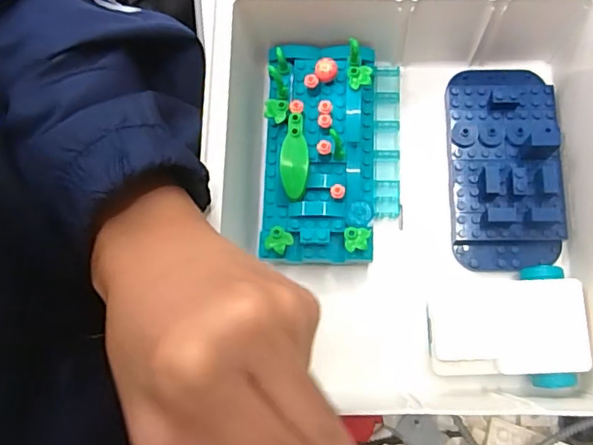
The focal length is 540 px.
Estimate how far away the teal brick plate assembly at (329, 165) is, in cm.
31.3
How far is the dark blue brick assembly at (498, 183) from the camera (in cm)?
31.6
